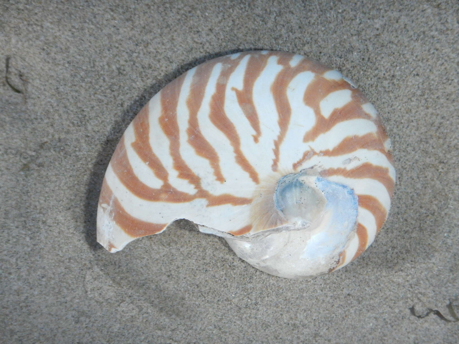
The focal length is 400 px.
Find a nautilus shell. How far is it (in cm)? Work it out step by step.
Pixel: (255, 163)
Edge pixels: (111, 161), (393, 168)
Apparent size = √((393 - 111)² + (168 - 161)²) = 282 px
Actual size ≈ 15.0 cm
Distance from the camera = focal length · actual size / apparent size = 400 · 15.0 / 282 = 21.3 cm
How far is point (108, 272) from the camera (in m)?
0.274
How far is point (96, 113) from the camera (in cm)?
25.9
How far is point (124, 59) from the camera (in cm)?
25.5
